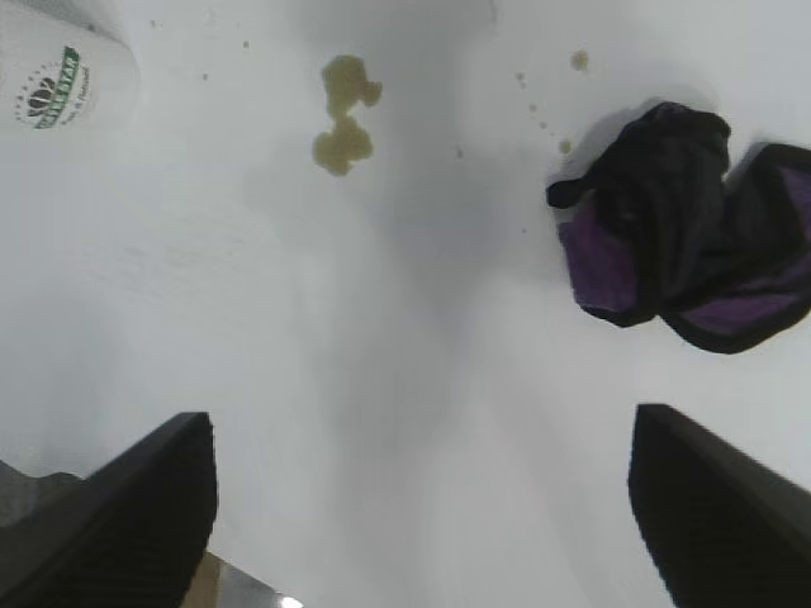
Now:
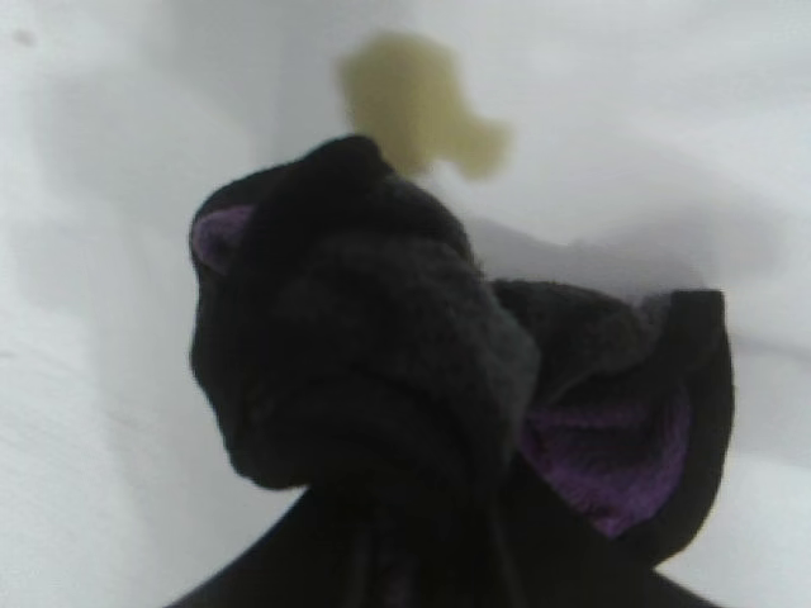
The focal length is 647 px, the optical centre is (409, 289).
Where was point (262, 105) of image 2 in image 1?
[292, 91]
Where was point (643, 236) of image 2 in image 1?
[428, 120]
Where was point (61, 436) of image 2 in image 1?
[209, 258]
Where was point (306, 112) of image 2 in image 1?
[308, 90]
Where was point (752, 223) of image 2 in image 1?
[462, 108]
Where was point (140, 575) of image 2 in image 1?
[244, 322]
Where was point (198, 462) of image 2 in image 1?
[269, 258]
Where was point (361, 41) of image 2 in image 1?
[326, 60]
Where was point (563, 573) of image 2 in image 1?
on the gripper
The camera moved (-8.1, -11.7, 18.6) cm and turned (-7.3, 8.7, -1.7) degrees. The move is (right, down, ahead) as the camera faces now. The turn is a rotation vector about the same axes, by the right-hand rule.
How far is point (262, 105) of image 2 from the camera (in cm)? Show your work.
Match in image 1: (292, 91)
Lens distortion: small
Without the rotation = (292, 91) rotated by (7.3, -8.7, 1.7) degrees = (186, -19)
Disparity in y = -19 − 105 = -124 px
Pixels from centre = -19 − 289 = -308 px
Depth = (focal length × move down − pixels from centre × move ahead) / disparity = (647 × (-11.7) − (-308) × 18.6) / (-124) = (-7569.9 − (-5728.8)) / (-124) = -1841.1 / (-124) = 14.8 cm
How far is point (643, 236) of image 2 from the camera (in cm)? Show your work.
Match in image 1: (428, 120)
Lens distortion: small
Without the rotation = (428, 120) rotated by (7.3, -8.7, 1.7) degrees = (334, 26)
Disparity in x = 334 − 643 = -309 px
Pixels from centre = 334 − 409 = -75 px
Depth = (focal length × move right − pixels from centre × move ahead) / disparity = (647 × (-8.1) − (-75) × 18.6) / (-309) = (-5240.7 − (-1395)) / (-309) = -3845.7 / (-309) = 12.4 cm
